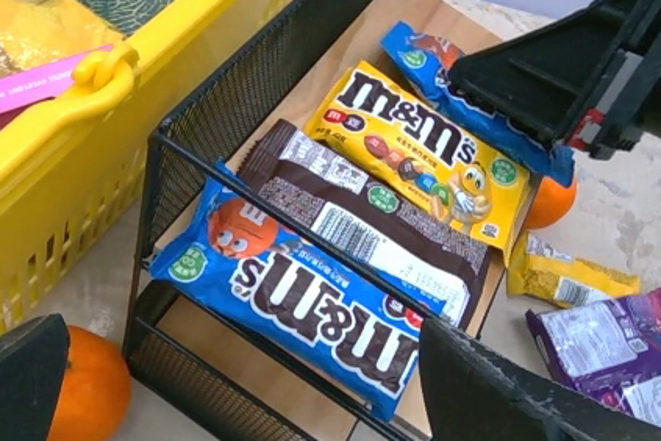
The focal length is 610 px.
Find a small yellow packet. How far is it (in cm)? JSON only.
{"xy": [543, 272], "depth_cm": 52.7}
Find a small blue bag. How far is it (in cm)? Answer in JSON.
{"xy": [241, 265], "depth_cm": 25.6}
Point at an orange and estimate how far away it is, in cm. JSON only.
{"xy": [96, 393], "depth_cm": 33.8}
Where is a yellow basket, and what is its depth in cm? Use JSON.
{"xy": [71, 179], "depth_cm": 28.5}
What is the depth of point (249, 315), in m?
0.251
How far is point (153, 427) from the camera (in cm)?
39.5
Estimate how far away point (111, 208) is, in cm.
40.4
